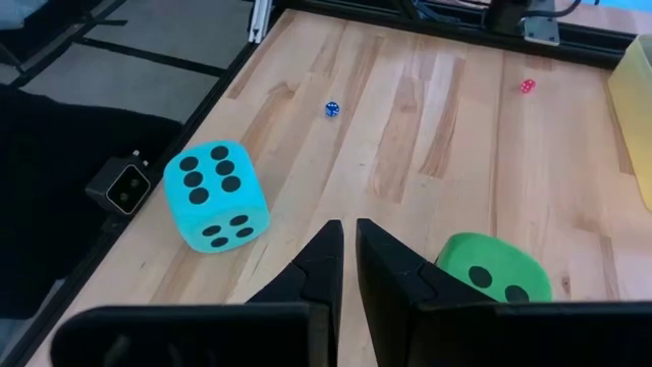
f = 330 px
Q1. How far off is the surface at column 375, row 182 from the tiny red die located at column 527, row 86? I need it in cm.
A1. 27.7

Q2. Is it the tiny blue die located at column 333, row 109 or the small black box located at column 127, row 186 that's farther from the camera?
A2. tiny blue die

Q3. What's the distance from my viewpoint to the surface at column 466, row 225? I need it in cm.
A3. 35.5

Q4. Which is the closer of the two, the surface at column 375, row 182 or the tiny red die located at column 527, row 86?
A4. surface at column 375, row 182

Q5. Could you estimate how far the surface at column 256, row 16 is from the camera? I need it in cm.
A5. 53.4

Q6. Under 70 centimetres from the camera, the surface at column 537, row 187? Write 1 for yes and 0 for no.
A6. 1

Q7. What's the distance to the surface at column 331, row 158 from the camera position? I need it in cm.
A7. 40.5

